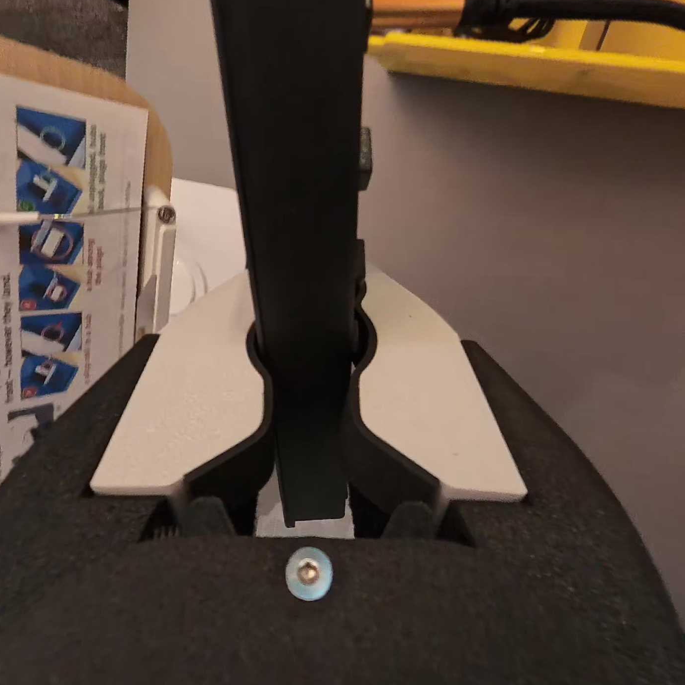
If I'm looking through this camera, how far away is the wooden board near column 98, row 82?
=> approx. 19.9 cm
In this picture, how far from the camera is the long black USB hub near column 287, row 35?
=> approx. 4.7 cm
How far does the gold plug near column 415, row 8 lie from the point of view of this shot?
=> approx. 6.8 cm
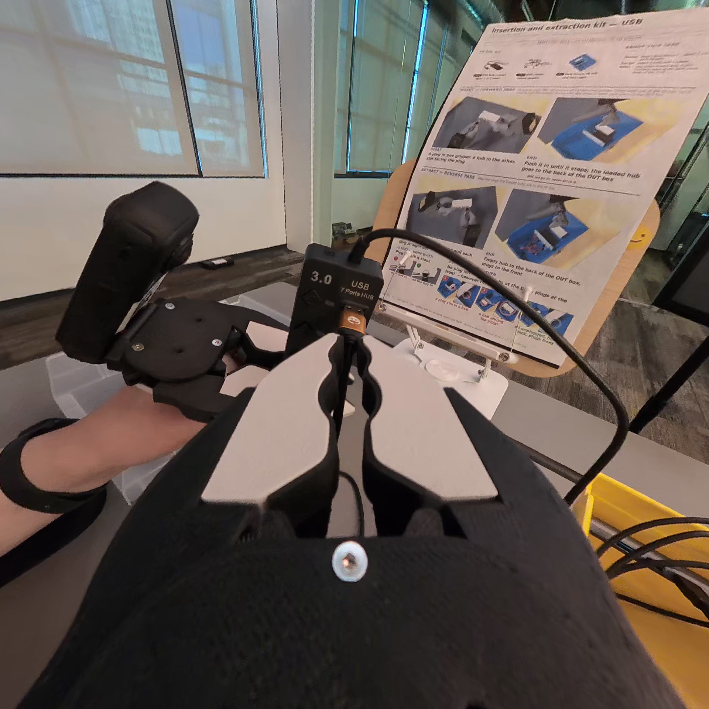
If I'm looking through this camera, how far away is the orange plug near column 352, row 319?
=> approx. 16.3 cm
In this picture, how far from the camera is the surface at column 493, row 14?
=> approx. 400.4 cm
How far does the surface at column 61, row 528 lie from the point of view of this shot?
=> approx. 29.6 cm
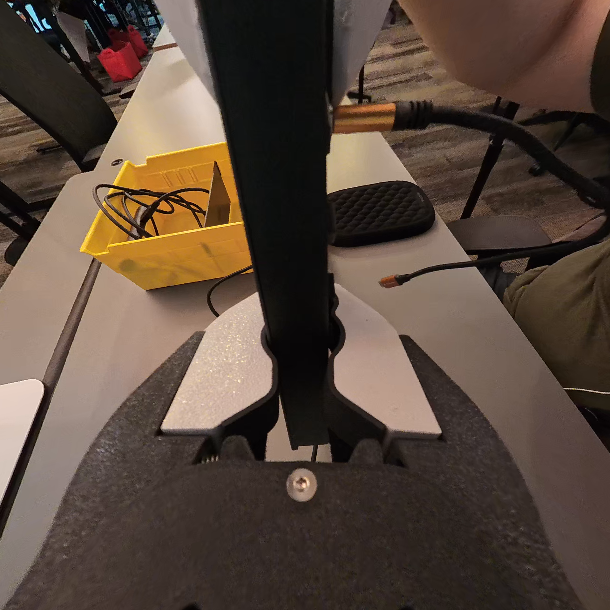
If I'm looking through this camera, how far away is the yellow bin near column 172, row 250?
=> approx. 33.1 cm
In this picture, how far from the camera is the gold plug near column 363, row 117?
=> approx. 7.3 cm
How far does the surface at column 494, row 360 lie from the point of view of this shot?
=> approx. 28.3 cm
